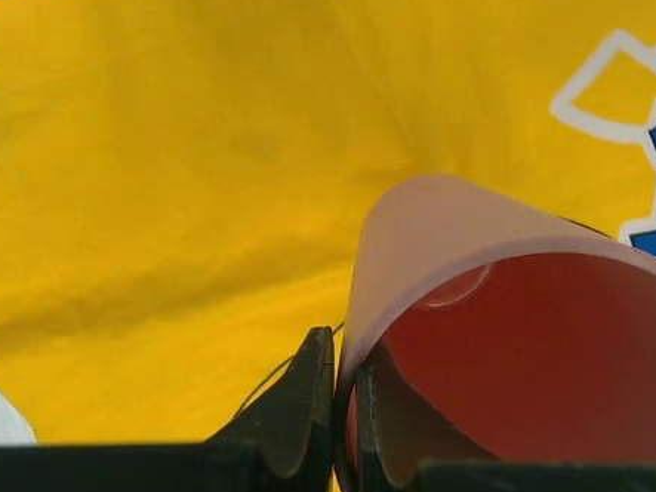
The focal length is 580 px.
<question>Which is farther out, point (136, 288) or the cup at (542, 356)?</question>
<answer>point (136, 288)</answer>
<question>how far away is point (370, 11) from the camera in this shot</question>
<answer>approx. 316 mm</answer>
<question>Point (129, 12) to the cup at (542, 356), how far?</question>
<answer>approx. 258 mm</answer>
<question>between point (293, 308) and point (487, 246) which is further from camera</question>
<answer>point (293, 308)</answer>
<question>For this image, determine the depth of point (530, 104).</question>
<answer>approx. 338 mm</answer>
